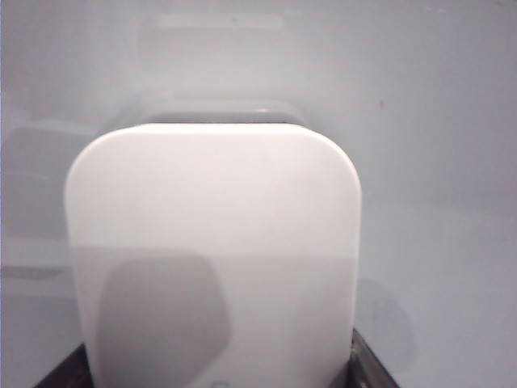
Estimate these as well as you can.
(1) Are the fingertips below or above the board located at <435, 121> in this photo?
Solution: below
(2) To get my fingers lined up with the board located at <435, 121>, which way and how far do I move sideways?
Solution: 5.7 centimeters right
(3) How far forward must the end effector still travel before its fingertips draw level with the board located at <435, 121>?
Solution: approximately 3.8 centimeters
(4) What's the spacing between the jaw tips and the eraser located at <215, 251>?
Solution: approximately 3.4 centimeters
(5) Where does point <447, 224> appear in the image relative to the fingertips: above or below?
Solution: above
